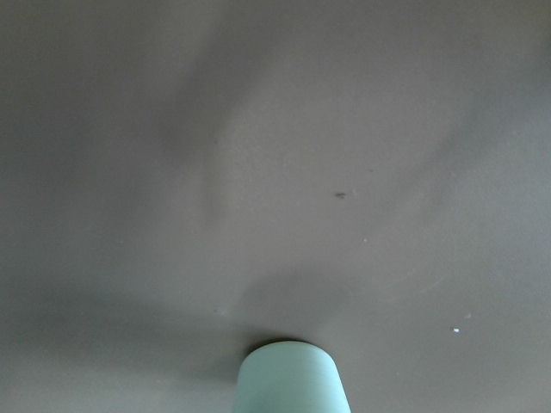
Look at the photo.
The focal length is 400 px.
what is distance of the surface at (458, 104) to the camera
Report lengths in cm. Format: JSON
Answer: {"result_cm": 13.8}
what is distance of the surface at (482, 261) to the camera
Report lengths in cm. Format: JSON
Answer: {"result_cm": 18.6}
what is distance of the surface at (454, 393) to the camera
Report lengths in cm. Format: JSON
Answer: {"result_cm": 26.3}
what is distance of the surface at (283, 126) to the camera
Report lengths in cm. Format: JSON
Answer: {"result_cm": 14.2}
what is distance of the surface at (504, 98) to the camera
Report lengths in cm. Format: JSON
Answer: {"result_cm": 13.6}
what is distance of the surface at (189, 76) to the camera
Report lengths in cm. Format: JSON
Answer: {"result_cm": 13.1}
